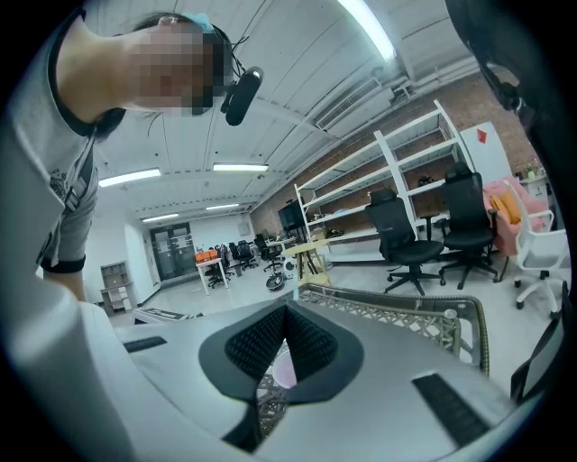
closer one? the point at <240, 243> / the point at <309, 207>
The nearer one is the point at <309, 207>.

closer one? the point at <350, 247> / the point at <371, 189>
The nearer one is the point at <371, 189>.

closer one? the point at <184, 263> / the point at <288, 211>
The nearer one is the point at <288, 211>.

Camera distance of the point at <332, 109> (m)?
Somewhere near 1.59 meters.

Estimate the real-world distance between the point at <350, 247> and the point at <332, 109>. Measure in m.
Looks like 2.47 meters.

